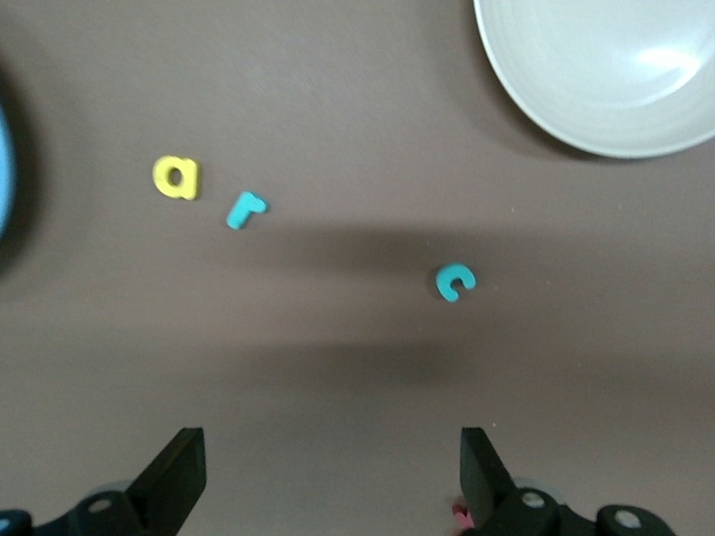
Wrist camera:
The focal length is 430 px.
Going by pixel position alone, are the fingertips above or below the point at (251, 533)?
Above.
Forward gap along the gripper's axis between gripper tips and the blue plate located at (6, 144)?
3.3 inches.
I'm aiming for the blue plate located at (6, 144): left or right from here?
left
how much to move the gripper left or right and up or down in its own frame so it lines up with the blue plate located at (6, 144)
Left by 7.3 inches, up by 5.0 inches.
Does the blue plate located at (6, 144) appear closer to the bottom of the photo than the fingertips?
No.
